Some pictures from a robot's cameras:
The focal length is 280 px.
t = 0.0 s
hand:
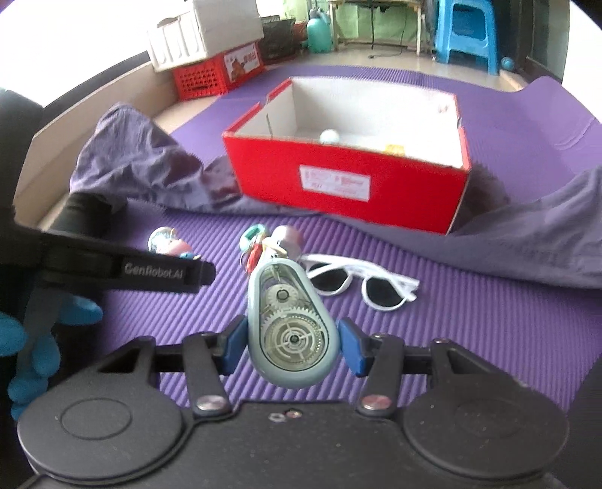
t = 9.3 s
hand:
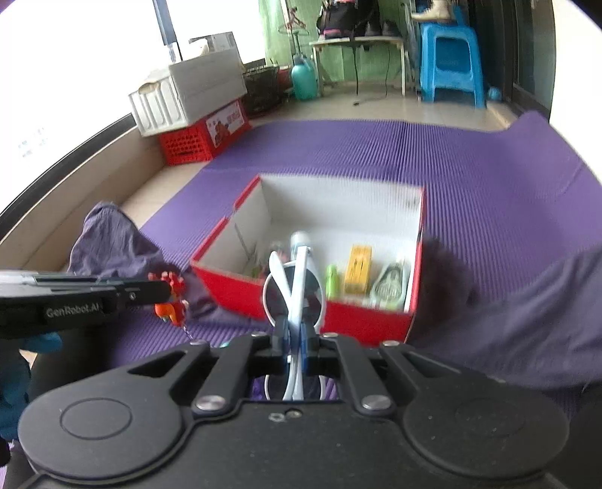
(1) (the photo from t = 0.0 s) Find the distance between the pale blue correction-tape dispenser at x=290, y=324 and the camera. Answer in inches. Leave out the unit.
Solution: 5.3
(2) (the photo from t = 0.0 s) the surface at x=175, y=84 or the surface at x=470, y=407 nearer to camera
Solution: surface at x=470, y=407
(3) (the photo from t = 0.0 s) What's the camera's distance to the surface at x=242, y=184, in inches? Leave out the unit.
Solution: 14.4
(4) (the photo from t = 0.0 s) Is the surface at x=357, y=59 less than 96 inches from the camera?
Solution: yes
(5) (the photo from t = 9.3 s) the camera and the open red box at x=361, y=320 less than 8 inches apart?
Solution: no
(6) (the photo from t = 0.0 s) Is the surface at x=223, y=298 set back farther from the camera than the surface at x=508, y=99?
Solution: no
